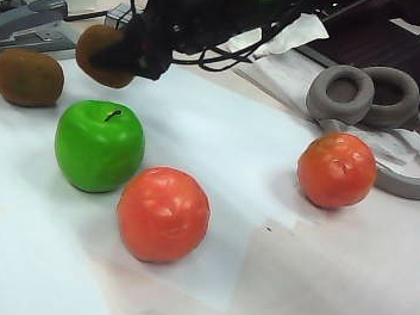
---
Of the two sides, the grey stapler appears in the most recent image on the left.
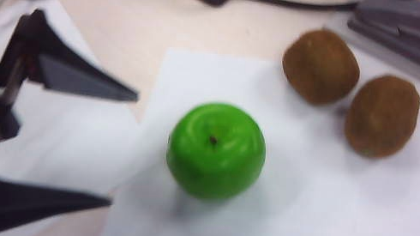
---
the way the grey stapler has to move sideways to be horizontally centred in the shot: left.
